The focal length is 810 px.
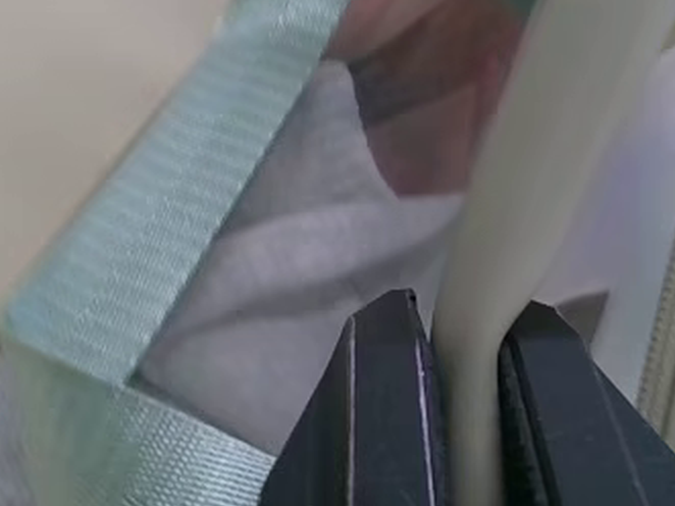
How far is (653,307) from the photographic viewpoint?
3.76 inches

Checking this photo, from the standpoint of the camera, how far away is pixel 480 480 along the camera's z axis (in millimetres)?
68

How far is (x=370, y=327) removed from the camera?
0.07 meters

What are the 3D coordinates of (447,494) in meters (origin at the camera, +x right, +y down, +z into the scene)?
(0.008, 0.018, 0.061)

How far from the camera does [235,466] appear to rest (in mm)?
90

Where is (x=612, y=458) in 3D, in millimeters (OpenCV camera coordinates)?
(21, 16, 62)

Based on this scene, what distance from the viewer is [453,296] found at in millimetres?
76

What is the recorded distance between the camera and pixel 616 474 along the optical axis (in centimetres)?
6.1

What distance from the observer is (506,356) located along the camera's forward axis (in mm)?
71

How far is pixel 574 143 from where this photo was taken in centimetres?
8.0

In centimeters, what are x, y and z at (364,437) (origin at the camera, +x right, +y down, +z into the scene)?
(0.2, 1.5, 6.3)

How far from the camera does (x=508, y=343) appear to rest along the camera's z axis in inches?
2.86
